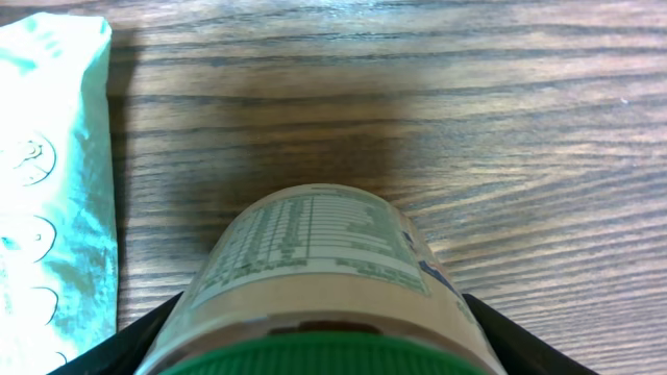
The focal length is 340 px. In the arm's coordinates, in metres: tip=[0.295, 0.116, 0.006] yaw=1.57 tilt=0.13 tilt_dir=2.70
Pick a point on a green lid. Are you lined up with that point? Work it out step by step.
Green lid: at (323, 353)
Going straight down, the gripper lands at: (327, 281)
Offset right in the image ≈ -0.003 m
Offset up in the image ≈ 0.025 m, ignoring height (the point only appears below the landing spot because of the viewpoint)
Image right, in the arm's axes = (cos(yaw), sin(yaw)) = (cos(1.57), sin(1.57)) = (0.001, 1.000)
Image up, in the arm's axes = (-sin(yaw), cos(yaw)) = (-1.000, 0.001)
Move = offset right × image right + offset up × image up = -0.003 × (0.001, 1.000) + 0.025 × (-1.000, 0.001) = (-0.025, -0.003) m
Goal = tip + move = (0.295, 0.116) + (-0.025, -0.003) = (0.270, 0.113) m
Length of the move = √((-0.025)² + (-0.003)²) = 0.025 m
Lined up (within 0.02 m)? 0.025 ≥ 0.02, so no
